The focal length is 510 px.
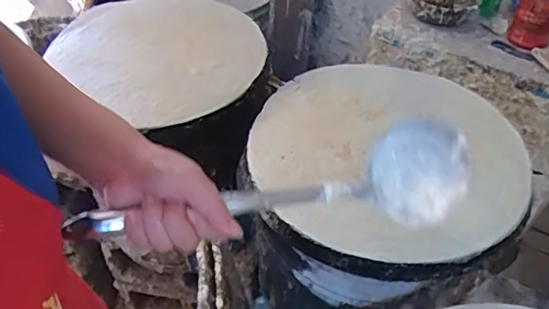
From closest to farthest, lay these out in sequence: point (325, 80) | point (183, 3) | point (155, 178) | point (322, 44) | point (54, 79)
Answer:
point (155, 178) → point (54, 79) → point (325, 80) → point (183, 3) → point (322, 44)

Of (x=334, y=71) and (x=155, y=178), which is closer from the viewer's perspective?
(x=155, y=178)

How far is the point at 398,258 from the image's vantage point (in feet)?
1.965

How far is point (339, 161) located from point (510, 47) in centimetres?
46.5

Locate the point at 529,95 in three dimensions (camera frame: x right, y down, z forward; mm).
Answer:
(448, -103, 894)

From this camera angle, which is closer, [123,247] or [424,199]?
[424,199]

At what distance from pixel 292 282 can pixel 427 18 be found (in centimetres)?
57.8

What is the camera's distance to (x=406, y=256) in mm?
598

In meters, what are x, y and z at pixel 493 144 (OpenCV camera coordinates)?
(0.295, -0.014, 0.686)

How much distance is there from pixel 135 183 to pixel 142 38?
0.592m

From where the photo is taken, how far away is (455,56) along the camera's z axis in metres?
0.938

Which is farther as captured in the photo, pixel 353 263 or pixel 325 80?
pixel 325 80

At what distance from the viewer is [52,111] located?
0.420 m

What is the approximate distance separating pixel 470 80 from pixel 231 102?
44.9 centimetres

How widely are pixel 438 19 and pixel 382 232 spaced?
53.6cm

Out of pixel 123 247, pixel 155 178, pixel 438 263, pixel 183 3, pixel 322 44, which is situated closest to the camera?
pixel 155 178

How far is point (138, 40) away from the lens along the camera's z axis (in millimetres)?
924

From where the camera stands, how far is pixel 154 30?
94.4 cm

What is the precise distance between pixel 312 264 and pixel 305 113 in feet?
0.757

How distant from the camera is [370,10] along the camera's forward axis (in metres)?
1.786

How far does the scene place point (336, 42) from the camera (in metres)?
1.940

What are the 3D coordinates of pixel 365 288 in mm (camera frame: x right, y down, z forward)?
(114, 167, 638)

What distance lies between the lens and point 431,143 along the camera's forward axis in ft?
1.472
